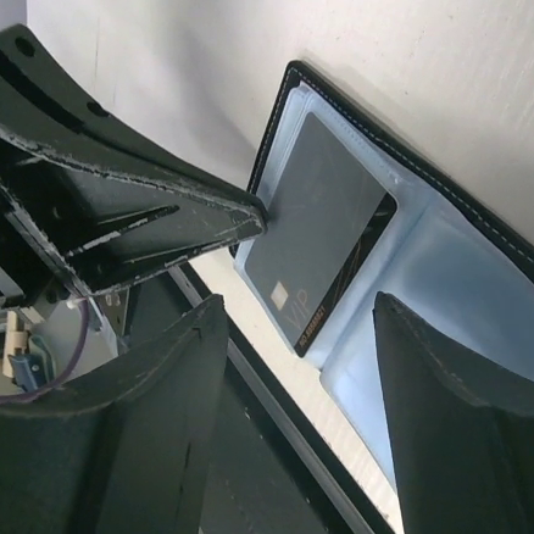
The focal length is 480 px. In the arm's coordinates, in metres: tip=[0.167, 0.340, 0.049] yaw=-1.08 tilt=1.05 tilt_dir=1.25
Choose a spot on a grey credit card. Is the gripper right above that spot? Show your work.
Grey credit card: pixel (331, 210)
Where the gripper would land: (370, 285)
Error right in the image ≈ -0.017 m
Error up in the image ≈ 0.026 m
Image right, in the arm's axes = (cos(yaw), sin(yaw)) = (cos(-1.08), sin(-1.08)) = (0.471, -0.882)
Image up, in the arm's axes = (-sin(yaw), cos(yaw)) = (0.882, 0.471)
Move = error right · image right + error up · image up = -0.017 · (0.471, -0.882) + 0.026 · (0.882, 0.471) = (0.015, 0.027) m
New position = tip + move = (0.167, 0.340) + (0.015, 0.027) = (0.182, 0.367) m
Length of the move = √(0.015² + 0.027²) = 0.031 m
Lined up (within 0.02 m)? 0.031 ≥ 0.02, so no
